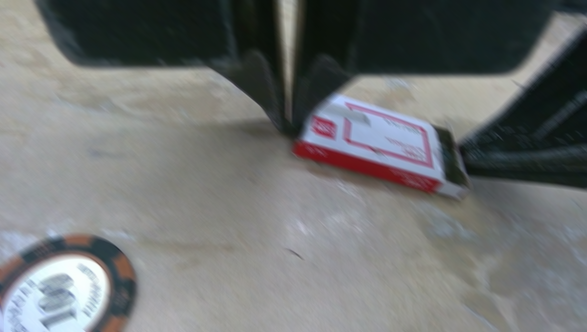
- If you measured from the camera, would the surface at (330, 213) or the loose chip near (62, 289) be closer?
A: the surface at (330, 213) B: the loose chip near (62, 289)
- B: the loose chip near (62, 289)
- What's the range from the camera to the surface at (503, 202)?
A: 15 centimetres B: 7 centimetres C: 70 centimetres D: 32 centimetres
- A: 15 centimetres
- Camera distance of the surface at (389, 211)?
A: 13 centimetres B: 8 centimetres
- A: 13 centimetres
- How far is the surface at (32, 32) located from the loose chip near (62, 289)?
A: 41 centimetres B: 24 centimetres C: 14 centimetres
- C: 14 centimetres
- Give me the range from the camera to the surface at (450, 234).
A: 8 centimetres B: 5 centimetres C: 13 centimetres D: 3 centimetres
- C: 13 centimetres
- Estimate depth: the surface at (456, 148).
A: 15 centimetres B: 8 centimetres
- A: 15 centimetres
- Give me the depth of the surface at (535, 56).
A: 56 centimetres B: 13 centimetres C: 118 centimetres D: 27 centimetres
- D: 27 centimetres
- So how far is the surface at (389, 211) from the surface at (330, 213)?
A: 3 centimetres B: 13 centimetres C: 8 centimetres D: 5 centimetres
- A: 3 centimetres
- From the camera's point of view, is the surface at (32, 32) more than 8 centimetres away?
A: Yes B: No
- A: Yes
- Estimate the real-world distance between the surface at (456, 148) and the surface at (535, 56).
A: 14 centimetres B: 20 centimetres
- B: 20 centimetres
